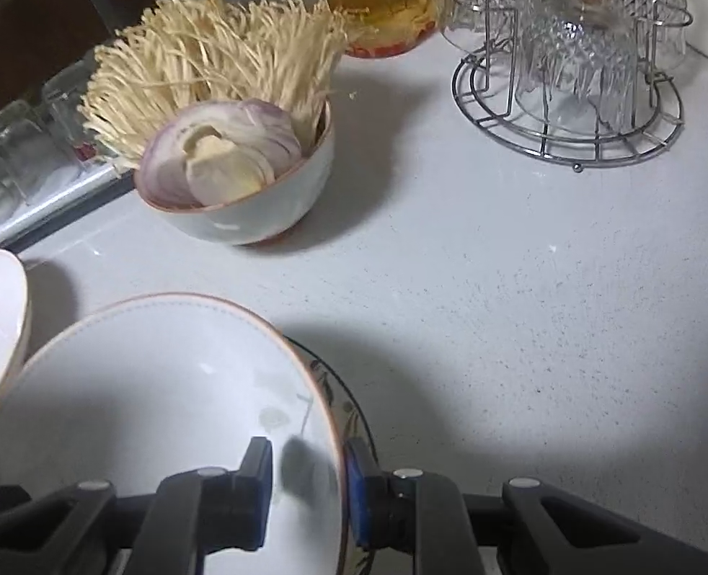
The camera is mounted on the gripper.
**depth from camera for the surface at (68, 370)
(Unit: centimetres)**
19.4 centimetres

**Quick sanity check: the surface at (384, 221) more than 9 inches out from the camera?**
yes

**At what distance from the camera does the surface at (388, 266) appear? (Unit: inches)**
11.4 inches

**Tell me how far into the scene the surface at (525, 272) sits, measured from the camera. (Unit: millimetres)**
267 millimetres

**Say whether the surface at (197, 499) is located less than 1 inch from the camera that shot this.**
no

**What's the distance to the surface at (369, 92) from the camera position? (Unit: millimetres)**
390 millimetres

